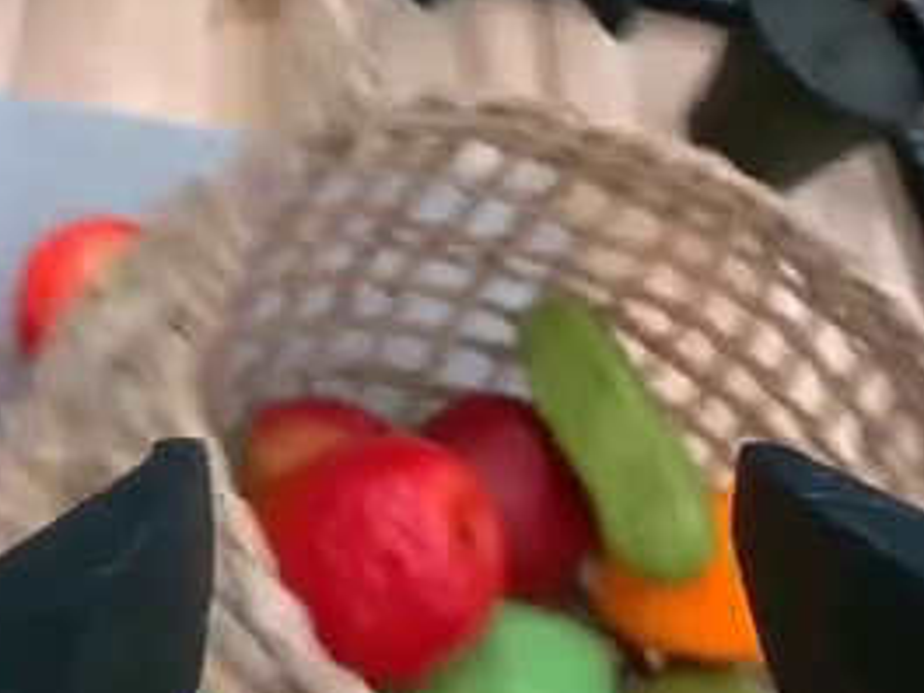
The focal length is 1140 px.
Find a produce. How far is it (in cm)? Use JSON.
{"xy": [628, 456], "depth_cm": 39.4}
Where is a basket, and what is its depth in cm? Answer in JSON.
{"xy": [334, 271], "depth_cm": 43.4}
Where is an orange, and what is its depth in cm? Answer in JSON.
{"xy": [684, 617], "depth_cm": 39.8}
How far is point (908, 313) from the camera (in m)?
0.37
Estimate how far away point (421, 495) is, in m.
0.35
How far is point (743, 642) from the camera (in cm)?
39.7
